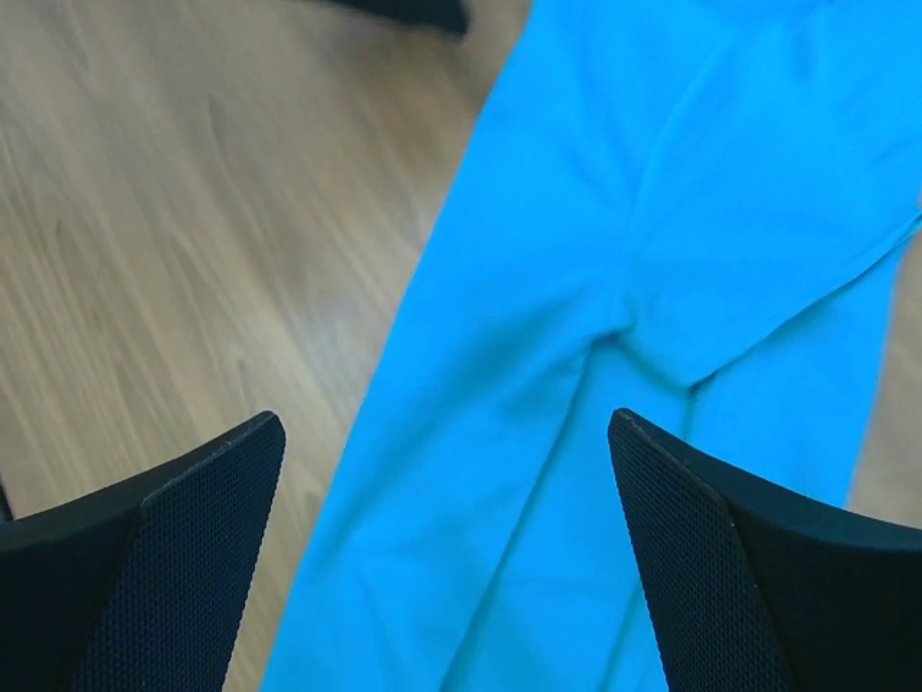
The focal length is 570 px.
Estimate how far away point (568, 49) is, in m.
0.313
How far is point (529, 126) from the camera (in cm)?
31.3
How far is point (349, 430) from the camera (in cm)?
31.8
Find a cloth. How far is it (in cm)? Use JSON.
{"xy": [680, 219], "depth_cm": 29.0}
